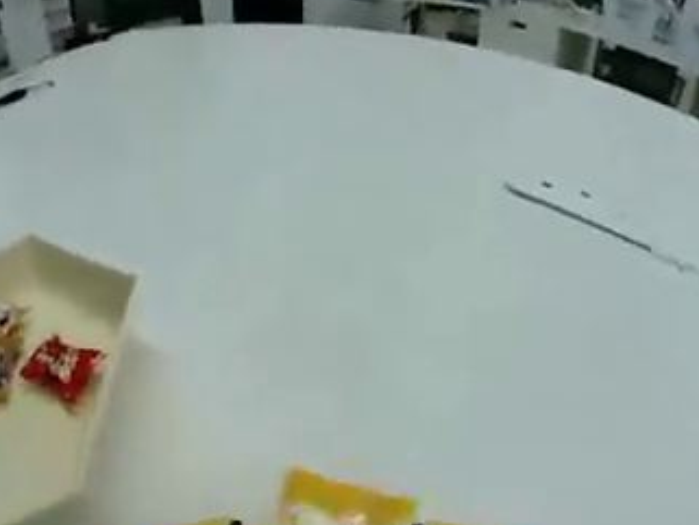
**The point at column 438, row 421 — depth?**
7 inches.

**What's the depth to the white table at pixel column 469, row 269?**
11 inches.

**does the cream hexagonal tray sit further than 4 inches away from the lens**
Yes.

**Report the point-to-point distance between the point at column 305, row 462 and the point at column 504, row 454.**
3 inches.

